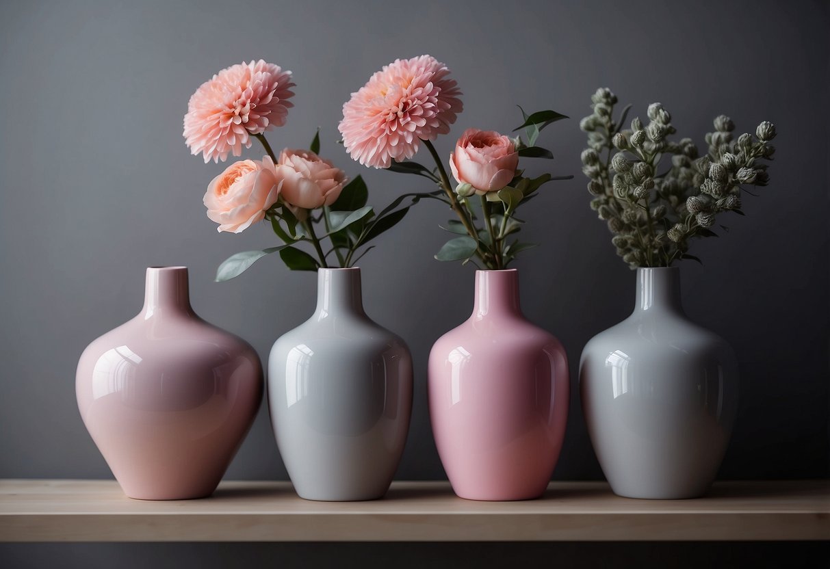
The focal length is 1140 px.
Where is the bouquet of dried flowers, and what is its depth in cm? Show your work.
Position in the image: (667, 189)
Edges: (589, 179), (768, 179)
Apparent size = 768 − 589 = 179 px
Actual size ≈ 17.7 cm
Depth = focal length × actual size / apparent size = 1140 × 17.7 / 179 = 112.7 cm
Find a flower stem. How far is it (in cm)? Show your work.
Position in the image: (455, 202)
Edges: (425, 140), (488, 266)
Apparent size = √((488 − 425)² + (266 − 140)²) = 141 px
Actual size ≈ 13.7 cm
Depth = focal length × actual size / apparent size = 1140 × 13.7 / 141 = 110.8 cm
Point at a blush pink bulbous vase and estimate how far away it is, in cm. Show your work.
Position in the image: (498, 397)
Edges: (496, 270), (499, 499)
Apparent size = √((499 − 496)² + (499 − 270)²) = 229 px
Actual size ≈ 21.4 cm
Depth = focal length × actual size / apparent size = 1140 × 21.4 / 229 = 106.5 cm
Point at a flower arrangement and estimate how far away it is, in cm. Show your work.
Position in the image: (280, 176)
Edges: (201, 87), (353, 264)
Apparent size = √((353 − 201)² + (264 − 87)²) = 233 px
Actual size ≈ 22.0 cm
Depth = focal length × actual size / apparent size = 1140 × 22.0 / 233 = 107.6 cm
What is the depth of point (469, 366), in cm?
105.6
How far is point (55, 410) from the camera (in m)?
1.241
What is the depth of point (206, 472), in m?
1.084
